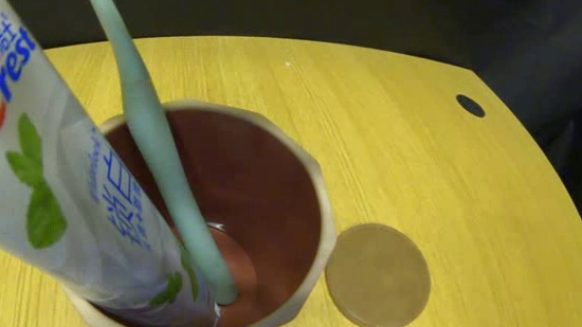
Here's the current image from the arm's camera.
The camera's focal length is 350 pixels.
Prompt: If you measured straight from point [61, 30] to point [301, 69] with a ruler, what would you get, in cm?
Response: 29.7 cm.

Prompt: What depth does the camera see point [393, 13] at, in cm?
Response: 43.6 cm.

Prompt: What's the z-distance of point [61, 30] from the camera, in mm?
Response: 318 mm.

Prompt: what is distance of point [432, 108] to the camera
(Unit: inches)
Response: 16.4 in.

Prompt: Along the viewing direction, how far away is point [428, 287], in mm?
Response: 236 mm.

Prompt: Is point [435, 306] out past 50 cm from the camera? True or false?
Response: False.

